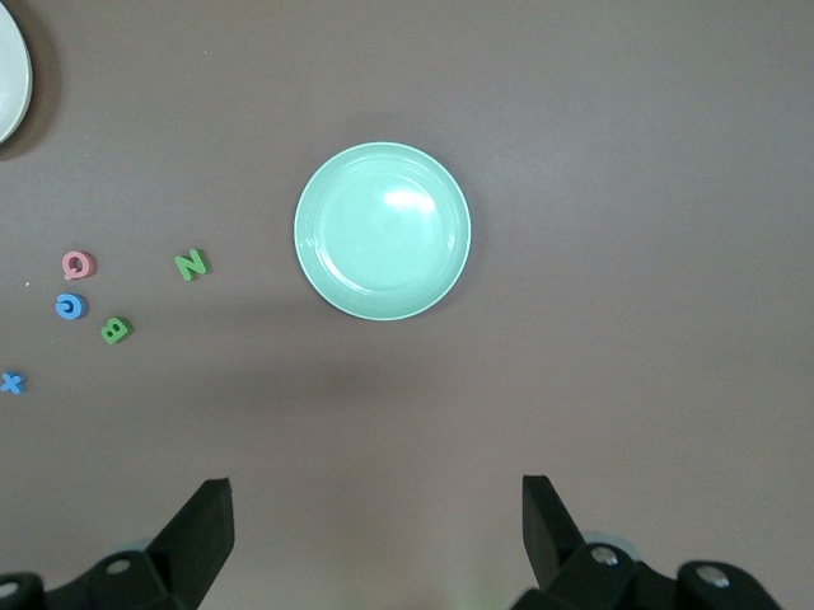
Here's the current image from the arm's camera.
50 centimeters wide hole, the mint green plate @ 383,231 pass or not
[A] Yes
[B] No

A

